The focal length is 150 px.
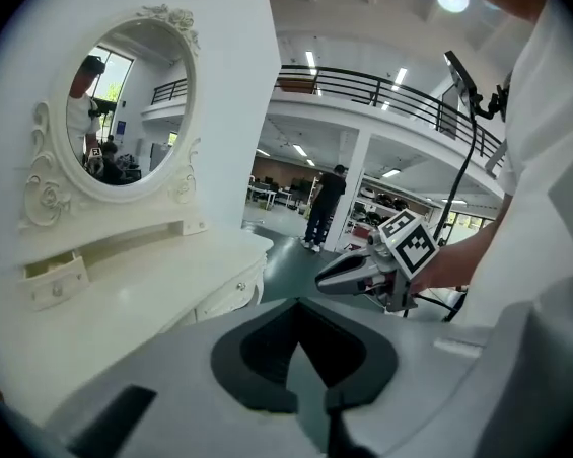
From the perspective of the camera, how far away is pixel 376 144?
298.8 centimetres

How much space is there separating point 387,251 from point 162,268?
551 mm

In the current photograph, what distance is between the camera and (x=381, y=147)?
9.991 ft

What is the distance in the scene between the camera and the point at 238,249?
24.52 inches

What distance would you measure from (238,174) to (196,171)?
410 millimetres

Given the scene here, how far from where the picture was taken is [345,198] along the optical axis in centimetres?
270.6

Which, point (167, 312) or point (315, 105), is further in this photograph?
point (315, 105)

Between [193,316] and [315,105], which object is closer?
[193,316]

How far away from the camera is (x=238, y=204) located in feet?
3.857

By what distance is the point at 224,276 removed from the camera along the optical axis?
44.5 centimetres

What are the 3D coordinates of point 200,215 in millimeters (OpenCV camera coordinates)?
(-378, -59, 620)

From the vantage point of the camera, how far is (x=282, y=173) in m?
5.126

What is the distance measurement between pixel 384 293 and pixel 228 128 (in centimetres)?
100.4

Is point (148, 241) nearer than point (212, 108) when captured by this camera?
Yes

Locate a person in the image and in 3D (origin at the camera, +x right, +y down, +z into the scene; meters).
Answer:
(326, 207), at (0.709, -0.392, 2.672)

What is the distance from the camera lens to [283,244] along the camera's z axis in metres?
2.751

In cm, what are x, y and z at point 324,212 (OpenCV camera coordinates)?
(68.1, -30.5, 271.7)

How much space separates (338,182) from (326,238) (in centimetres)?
111.5
